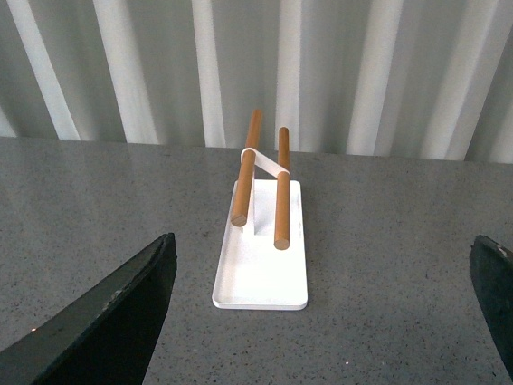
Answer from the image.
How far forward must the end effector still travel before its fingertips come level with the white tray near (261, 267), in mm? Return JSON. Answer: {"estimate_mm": 250}
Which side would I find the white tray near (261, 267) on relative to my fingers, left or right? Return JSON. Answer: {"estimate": "left"}
